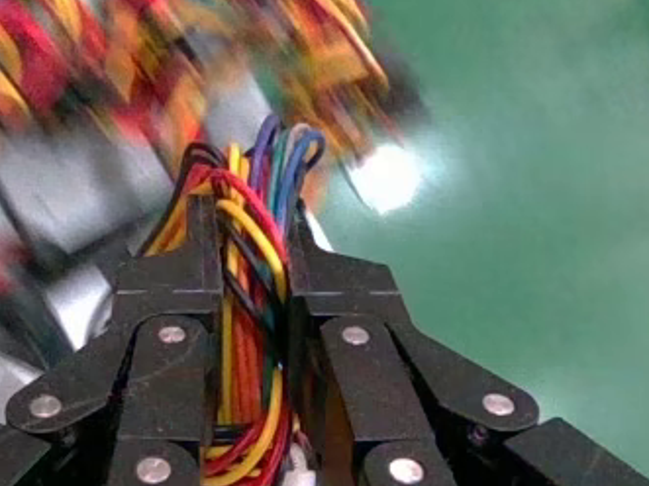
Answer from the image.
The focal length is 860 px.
Which is at less depth: pixel <461, 414> or pixel <59, 18>? Answer in a sentence.
Pixel <461, 414> is in front.
Which is at less depth: pixel <81, 232> or pixel <324, 95>? Answer in a sentence.
Pixel <81, 232> is in front.
Which is at less depth: pixel <97, 312> or pixel <255, 312>? Answer in a sentence.
Pixel <255, 312> is in front.
How far does the camera sit from pixel <344, 40>? Answer in a sentence.
It's about 36.8 cm away.
